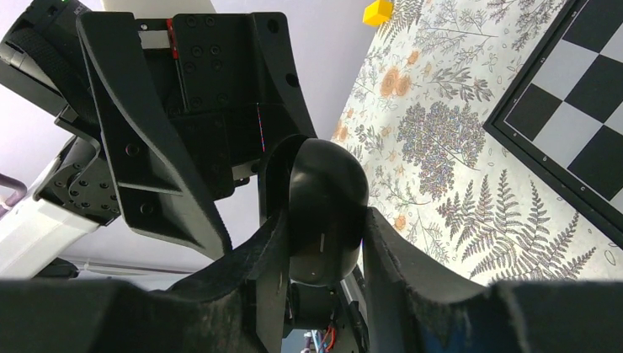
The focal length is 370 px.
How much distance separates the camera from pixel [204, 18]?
19 centimeters

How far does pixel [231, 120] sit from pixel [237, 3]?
45 centimeters

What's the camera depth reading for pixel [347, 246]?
14 centimeters

